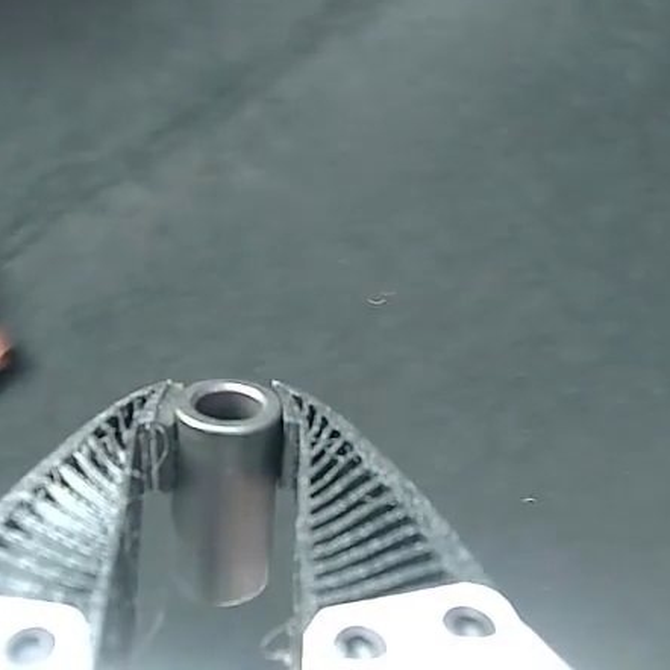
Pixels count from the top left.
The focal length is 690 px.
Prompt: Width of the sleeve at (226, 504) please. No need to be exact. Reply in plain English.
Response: That'd be about 2 cm.

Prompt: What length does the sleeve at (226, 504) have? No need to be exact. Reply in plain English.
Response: I make the sleeve at (226, 504) about 4 cm.

